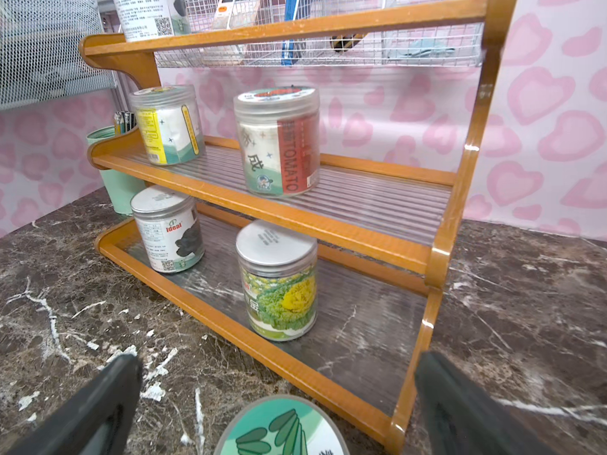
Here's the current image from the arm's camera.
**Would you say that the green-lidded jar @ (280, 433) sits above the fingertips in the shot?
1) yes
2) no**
2

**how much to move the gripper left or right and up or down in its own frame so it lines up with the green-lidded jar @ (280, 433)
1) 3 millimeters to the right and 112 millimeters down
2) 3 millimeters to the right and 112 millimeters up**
1

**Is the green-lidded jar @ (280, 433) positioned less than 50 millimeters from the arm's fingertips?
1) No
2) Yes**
1

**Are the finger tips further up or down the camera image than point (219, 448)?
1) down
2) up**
2

